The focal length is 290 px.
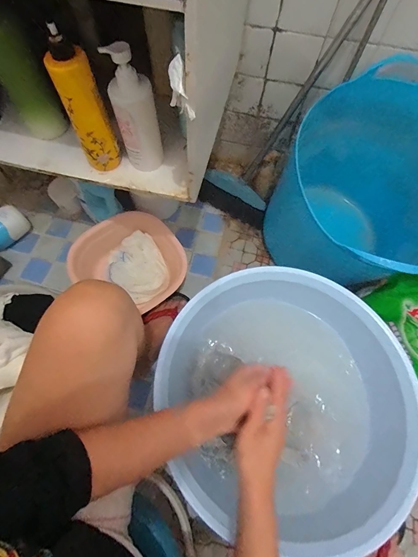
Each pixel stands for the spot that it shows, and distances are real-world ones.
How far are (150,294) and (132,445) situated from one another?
475mm

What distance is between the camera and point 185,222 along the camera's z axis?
3.121 feet

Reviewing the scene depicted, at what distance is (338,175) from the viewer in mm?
824

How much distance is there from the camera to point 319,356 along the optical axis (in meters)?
0.563

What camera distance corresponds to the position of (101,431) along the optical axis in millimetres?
344

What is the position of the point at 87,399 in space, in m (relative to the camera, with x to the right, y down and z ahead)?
(-0.139, 0.137, 0.334)

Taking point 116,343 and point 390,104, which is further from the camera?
point 390,104

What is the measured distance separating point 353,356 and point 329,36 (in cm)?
67.2

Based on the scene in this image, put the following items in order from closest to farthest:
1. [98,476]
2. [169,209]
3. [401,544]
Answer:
1. [98,476]
2. [401,544]
3. [169,209]

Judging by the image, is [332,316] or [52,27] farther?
[332,316]

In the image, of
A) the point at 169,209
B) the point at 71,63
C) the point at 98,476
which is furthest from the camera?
the point at 169,209

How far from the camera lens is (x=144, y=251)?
83.3cm

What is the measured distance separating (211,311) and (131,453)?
0.854ft

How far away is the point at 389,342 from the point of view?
1.603ft

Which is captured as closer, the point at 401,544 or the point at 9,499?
the point at 9,499

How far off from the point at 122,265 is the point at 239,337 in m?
0.393

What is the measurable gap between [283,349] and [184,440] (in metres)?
0.298

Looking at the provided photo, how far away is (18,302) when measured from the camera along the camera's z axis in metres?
0.611

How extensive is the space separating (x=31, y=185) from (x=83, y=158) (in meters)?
0.525

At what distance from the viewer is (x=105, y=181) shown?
543mm

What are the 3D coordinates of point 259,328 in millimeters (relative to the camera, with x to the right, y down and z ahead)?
(102, 101, 607)

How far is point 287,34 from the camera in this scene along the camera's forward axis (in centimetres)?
64.1

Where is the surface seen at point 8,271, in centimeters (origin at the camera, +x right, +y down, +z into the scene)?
(-56.9, -2.2, 80.2)
